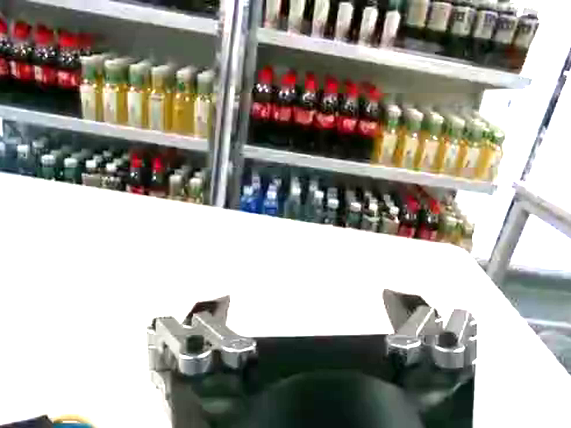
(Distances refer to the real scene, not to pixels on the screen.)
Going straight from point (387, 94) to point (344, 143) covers 1.2 ft.
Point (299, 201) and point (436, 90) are 2.4 ft apart.
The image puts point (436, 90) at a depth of 5.0 ft.
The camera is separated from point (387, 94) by 4.9 ft.
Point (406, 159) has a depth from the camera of 4.2 ft.
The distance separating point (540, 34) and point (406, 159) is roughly 2.9 ft.
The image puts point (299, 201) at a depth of 4.4 ft.
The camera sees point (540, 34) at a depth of 5.1 ft.
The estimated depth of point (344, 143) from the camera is 4.3 ft.
